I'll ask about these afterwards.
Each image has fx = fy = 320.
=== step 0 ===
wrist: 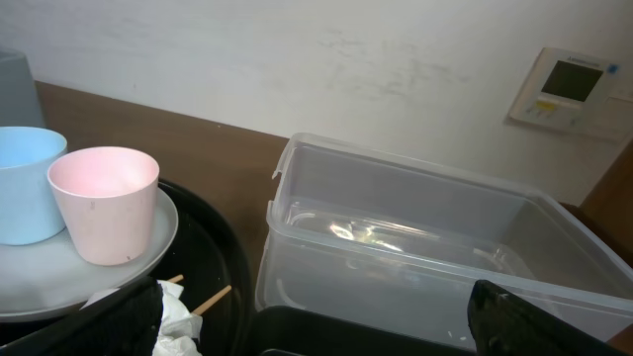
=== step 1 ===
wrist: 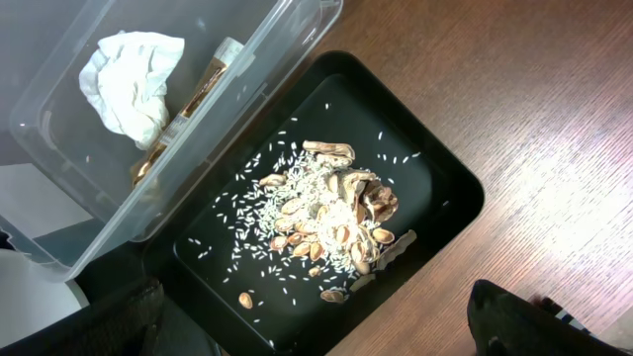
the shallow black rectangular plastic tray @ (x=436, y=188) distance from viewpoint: 30 cm
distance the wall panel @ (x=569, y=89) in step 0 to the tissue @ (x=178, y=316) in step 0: 67 cm
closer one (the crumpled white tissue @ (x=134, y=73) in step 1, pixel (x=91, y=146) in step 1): the crumpled white tissue @ (x=134, y=73) in step 1
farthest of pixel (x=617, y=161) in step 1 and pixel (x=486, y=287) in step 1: pixel (x=617, y=161) in step 1
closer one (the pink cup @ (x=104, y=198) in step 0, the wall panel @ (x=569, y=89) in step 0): the pink cup
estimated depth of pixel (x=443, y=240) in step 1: 29 cm
